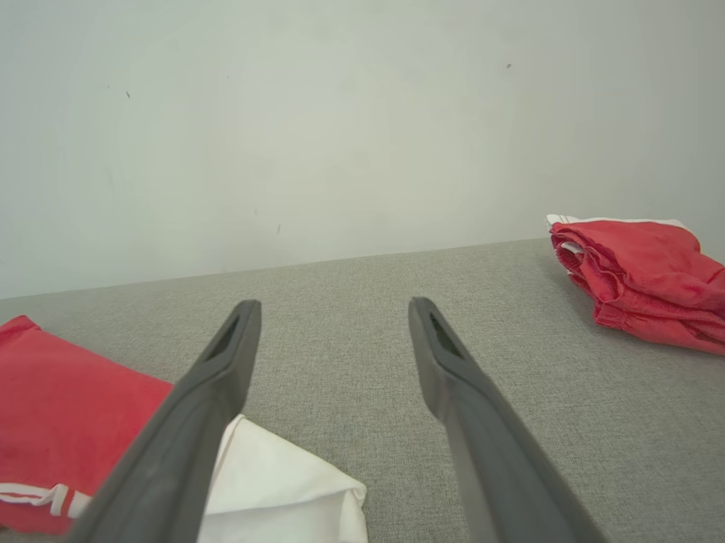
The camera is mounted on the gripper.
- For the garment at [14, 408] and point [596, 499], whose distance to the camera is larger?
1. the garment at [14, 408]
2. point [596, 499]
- 1
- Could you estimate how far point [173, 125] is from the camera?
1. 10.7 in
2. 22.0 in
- 2
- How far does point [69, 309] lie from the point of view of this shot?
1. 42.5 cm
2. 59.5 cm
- 1
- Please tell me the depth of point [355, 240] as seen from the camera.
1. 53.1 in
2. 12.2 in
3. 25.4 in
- 3
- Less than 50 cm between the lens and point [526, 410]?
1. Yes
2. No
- 1
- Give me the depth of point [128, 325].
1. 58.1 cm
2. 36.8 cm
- 2
